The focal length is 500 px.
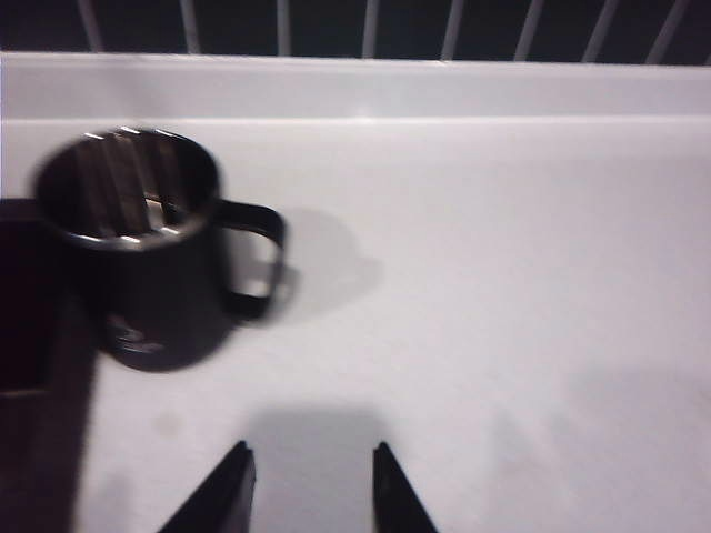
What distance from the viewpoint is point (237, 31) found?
43.3 centimetres

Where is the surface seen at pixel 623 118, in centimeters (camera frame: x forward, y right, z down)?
(56.0, 28.9, -16.2)

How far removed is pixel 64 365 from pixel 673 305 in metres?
0.410

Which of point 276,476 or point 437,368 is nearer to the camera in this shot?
point 276,476

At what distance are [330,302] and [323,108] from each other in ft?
0.739

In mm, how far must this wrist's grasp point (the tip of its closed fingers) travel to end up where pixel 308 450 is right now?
189

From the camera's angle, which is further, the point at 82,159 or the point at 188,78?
the point at 188,78

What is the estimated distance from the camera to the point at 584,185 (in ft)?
1.545

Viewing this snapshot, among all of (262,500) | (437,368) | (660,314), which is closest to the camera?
(262,500)

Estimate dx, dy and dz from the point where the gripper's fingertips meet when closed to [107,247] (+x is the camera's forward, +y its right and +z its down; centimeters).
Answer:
(12.3, -10.1, -4.5)

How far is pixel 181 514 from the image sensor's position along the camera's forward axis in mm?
78

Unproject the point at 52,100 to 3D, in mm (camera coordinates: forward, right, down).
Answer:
(430, -262, -140)

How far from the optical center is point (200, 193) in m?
0.276

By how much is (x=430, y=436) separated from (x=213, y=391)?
0.413 feet

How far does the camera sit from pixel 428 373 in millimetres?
313

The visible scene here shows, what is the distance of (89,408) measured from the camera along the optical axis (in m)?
0.276

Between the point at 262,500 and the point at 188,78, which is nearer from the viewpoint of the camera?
the point at 262,500

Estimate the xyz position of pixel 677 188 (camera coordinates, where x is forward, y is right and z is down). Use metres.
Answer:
(0.486, 0.302, -0.073)

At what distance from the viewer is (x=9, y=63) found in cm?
40.4

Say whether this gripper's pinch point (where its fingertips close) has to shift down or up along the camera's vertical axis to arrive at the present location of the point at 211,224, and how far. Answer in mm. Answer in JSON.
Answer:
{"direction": "up", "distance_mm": 56}

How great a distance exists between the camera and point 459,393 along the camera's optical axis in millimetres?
307

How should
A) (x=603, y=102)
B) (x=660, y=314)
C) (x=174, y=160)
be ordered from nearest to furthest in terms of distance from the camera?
(x=174, y=160) → (x=660, y=314) → (x=603, y=102)

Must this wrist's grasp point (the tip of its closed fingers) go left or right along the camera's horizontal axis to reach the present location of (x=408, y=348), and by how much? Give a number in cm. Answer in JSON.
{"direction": "right", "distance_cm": 3.9}

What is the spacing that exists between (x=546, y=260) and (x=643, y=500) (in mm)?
179

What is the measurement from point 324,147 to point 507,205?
172 millimetres

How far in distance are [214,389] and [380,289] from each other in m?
0.129

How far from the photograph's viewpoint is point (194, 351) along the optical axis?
0.289 meters
